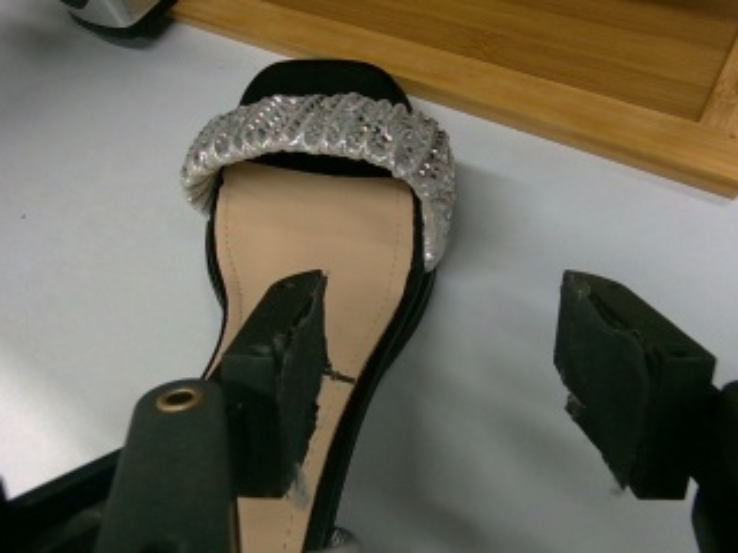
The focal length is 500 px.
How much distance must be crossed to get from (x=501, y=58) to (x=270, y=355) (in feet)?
0.601

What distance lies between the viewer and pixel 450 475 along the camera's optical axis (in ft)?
0.483

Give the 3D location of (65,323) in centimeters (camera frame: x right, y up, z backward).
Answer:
(-11.7, -1.8, -20.0)

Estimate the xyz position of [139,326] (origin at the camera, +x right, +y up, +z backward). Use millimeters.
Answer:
(-86, -19, -193)

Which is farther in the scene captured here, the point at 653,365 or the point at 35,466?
the point at 35,466

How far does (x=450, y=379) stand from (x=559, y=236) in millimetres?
63

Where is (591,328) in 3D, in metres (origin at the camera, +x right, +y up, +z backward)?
(0.039, -0.009, -0.085)

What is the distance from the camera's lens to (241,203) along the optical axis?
0.617 ft

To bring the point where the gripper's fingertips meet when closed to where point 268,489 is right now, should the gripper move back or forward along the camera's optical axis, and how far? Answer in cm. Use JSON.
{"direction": "back", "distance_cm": 3.7}

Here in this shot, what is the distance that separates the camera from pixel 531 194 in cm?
18.2

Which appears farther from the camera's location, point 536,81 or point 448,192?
point 536,81

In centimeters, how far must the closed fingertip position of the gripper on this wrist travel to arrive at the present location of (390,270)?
5.1

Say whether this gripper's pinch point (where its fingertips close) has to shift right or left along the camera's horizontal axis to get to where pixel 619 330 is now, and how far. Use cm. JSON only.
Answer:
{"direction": "right", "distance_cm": 2.4}

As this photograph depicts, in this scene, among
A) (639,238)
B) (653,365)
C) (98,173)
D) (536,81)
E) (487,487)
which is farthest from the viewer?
(98,173)

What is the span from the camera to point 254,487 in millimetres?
75

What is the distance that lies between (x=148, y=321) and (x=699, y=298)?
192 millimetres

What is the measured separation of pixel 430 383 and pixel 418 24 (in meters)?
0.163

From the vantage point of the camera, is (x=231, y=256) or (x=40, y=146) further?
(x=40, y=146)

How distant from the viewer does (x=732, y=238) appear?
0.522 feet

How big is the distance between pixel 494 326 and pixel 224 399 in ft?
0.365

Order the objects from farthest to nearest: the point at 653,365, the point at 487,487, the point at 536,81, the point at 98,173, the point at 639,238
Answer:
the point at 98,173
the point at 536,81
the point at 639,238
the point at 487,487
the point at 653,365

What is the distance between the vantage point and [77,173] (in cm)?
23.5

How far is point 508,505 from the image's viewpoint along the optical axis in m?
0.141

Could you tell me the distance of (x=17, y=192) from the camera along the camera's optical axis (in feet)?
0.779

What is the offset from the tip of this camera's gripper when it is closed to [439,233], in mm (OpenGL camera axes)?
(7, 20, -46)

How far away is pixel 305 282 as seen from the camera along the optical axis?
0.097 meters

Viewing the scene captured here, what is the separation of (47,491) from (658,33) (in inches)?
9.49
